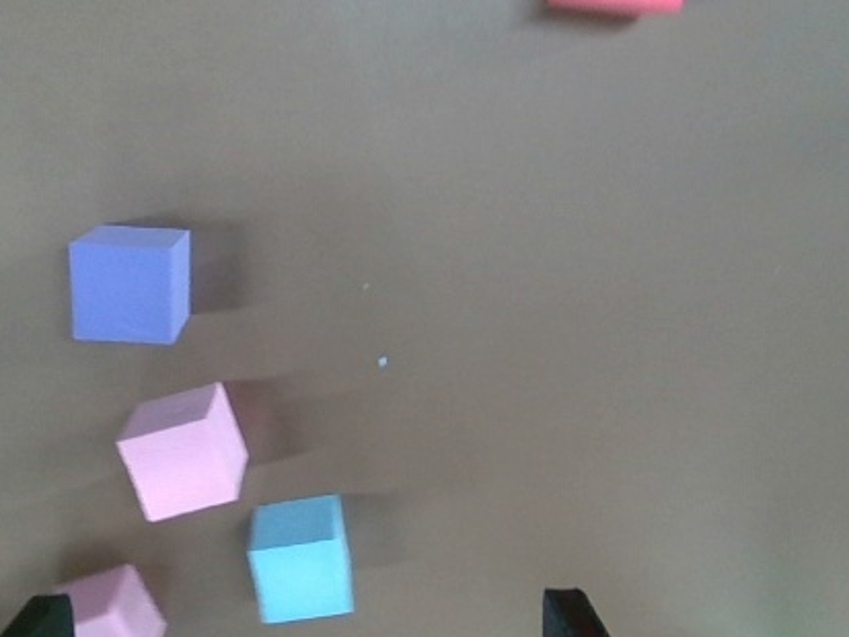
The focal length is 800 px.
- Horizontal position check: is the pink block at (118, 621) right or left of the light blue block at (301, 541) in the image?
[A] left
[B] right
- [A]
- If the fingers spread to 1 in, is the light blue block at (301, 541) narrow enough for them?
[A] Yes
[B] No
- [B]
